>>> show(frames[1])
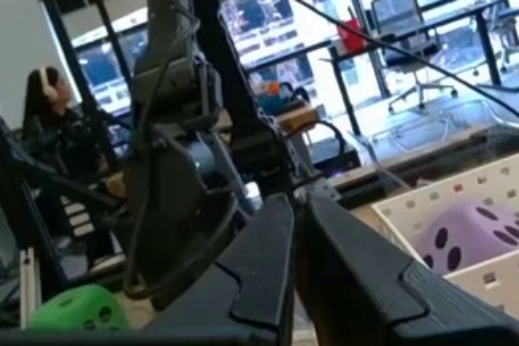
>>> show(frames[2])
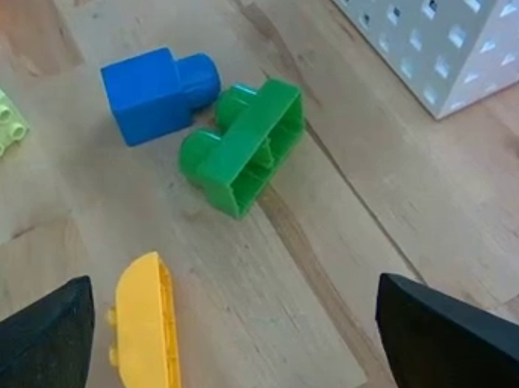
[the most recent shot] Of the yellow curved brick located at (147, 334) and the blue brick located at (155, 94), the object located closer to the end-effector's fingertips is the yellow curved brick.
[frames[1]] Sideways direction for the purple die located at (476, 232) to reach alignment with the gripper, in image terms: left.
